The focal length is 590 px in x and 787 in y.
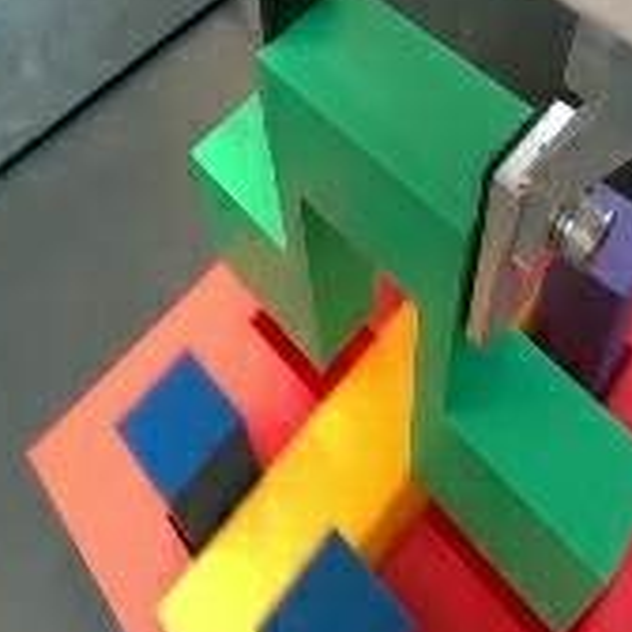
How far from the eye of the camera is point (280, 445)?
0.240m

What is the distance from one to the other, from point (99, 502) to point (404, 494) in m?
0.124

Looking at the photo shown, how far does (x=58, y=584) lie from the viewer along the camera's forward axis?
0.933ft

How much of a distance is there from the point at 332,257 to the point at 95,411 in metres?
0.132

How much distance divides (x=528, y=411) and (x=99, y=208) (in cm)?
32.2

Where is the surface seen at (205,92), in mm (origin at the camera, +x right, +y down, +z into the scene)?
(-81, -123, 440)

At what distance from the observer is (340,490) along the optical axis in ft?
0.640

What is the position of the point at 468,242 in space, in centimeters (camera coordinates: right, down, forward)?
(3.1, -1.1, 11.7)

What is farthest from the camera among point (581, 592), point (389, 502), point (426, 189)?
point (389, 502)

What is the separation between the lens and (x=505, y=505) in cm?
15.7

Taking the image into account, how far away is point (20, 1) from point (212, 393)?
1.158 feet

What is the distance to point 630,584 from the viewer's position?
19.4cm

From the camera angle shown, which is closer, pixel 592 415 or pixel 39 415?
pixel 592 415

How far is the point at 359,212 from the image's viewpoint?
0.142 m

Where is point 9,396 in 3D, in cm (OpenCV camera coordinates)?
(-17.1, 3.4, 33.9)

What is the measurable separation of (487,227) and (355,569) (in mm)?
81

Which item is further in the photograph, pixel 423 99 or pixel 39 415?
pixel 39 415

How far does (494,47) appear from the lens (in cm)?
35.9

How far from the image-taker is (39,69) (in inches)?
17.16

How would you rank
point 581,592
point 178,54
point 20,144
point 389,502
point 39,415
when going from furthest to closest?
point 178,54 > point 20,144 > point 39,415 > point 389,502 > point 581,592

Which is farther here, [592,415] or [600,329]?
[600,329]

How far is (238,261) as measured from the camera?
23.0cm

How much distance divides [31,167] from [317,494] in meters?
0.331
